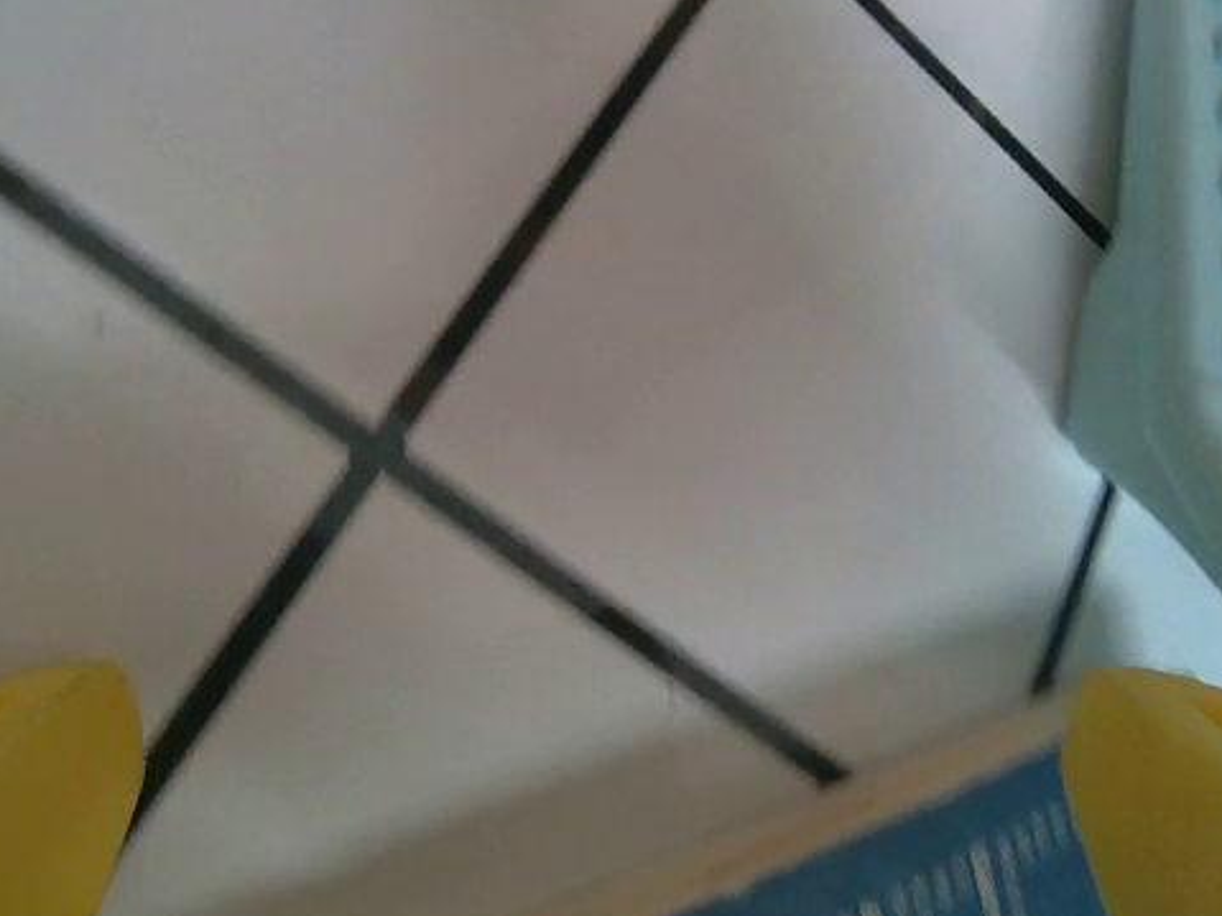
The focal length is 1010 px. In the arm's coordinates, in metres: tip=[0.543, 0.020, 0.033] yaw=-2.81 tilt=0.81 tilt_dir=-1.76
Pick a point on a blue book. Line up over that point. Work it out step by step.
Blue book: at (924, 891)
Where the gripper would land: (512, 691)
Gap right in the image ≈ 0.047 m
Gap up in the image ≈ -0.024 m
Image right, in the arm's axes = (cos(yaw), sin(yaw)) = (cos(-2.81), sin(-2.81)) = (-0.946, -0.326)
Image up, in the arm's axes = (-sin(yaw), cos(yaw)) = (0.326, -0.946)
Move = gap right · image right + gap up · image up = 0.047 · (-0.946, -0.326) + (-0.024) · (0.326, -0.946) = (-0.052, 0.007) m
Goal = tip + move = (0.543, 0.020) + (-0.052, 0.007) = (0.491, 0.027) m
Length of the move = √((-0.052)² + 0.007²) = 0.052 m
Lined up already (within 0.02 m)? 0.052 ≥ 0.02, so no
